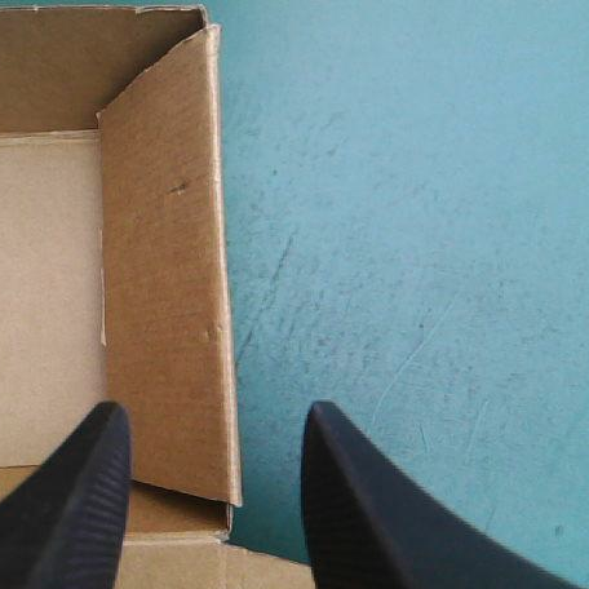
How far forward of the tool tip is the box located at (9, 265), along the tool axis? 20.6 centimetres
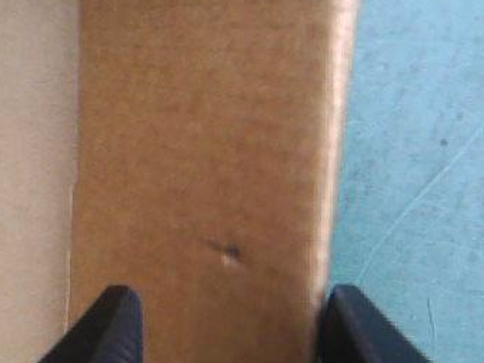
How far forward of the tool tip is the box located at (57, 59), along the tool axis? 11.3 centimetres
